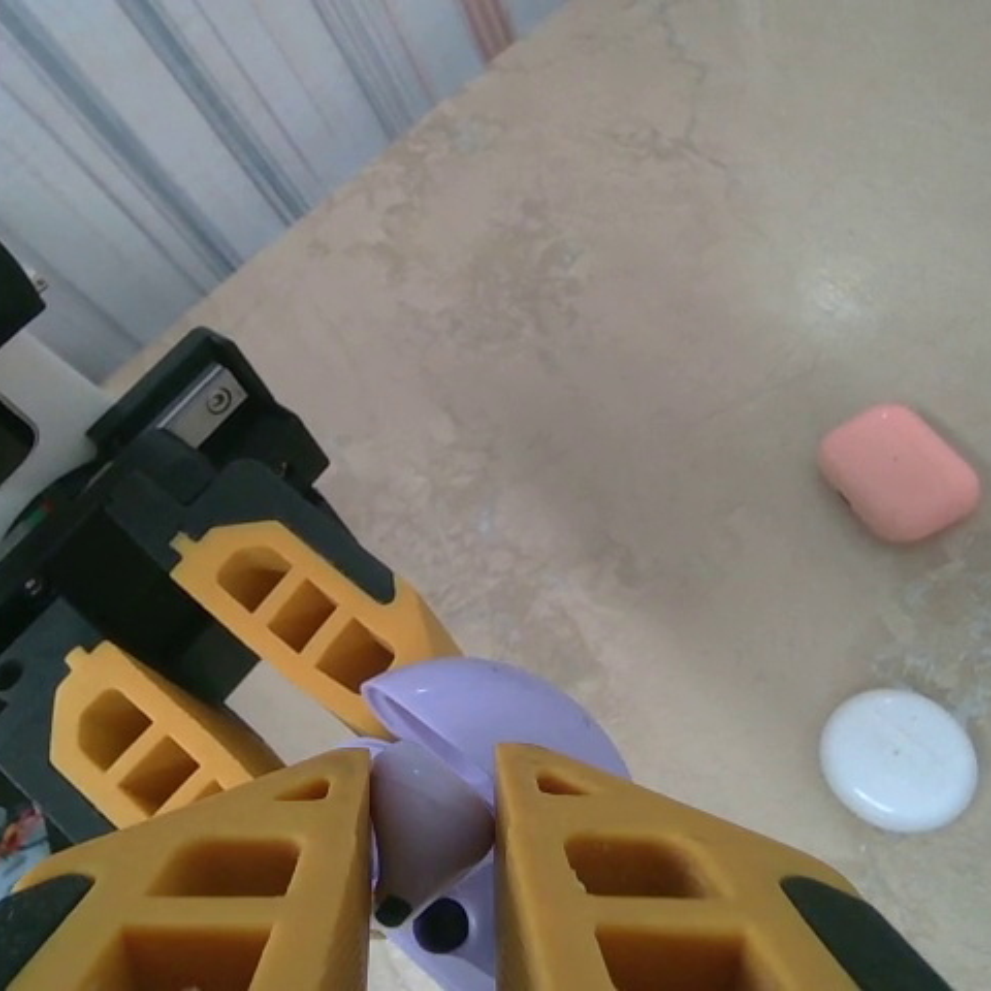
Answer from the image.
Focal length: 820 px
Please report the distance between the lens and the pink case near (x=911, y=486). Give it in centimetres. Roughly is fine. Somewhere near 33 cm.
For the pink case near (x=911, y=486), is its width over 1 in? Yes.
